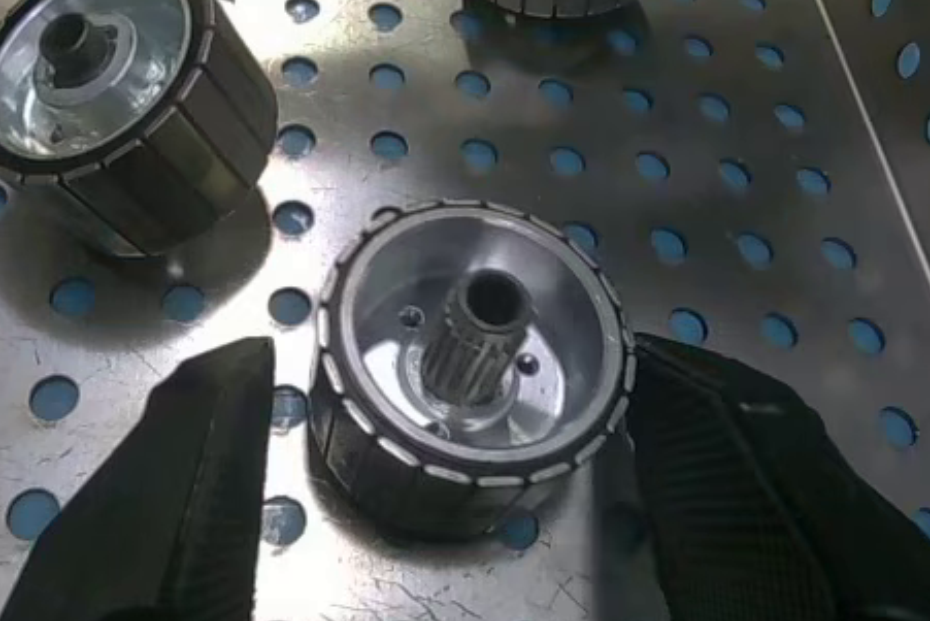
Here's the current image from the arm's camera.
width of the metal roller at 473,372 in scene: 1.7 inches
